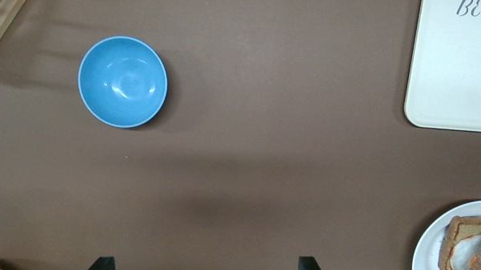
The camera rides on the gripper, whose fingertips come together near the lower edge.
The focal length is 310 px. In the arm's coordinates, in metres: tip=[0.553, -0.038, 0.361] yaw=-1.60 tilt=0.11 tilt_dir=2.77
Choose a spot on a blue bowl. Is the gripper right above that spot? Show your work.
Blue bowl: pixel (122, 73)
Going straight down, the gripper lands at: (228, 143)
Error right in the image ≈ -0.168 m
Error up in the image ≈ 0.119 m
Image right, in the arm's axes = (cos(yaw), sin(yaw)) = (cos(-1.60), sin(-1.60)) = (-0.029, -1.000)
Image up, in the arm's axes = (-sin(yaw), cos(yaw)) = (1.000, -0.029)
Move = error right × image right + error up × image up = -0.168 × (-0.029, -1.000) + 0.119 × (1.000, -0.029) = (0.124, 0.165) m
Target = tip + move = (0.553, -0.038) + (0.124, 0.165) = (0.677, 0.127) m
Distance to move = √(0.124² + 0.165²) = 0.206 m
Lined up (within 0.02 m)? 0.206 ≥ 0.02, so no
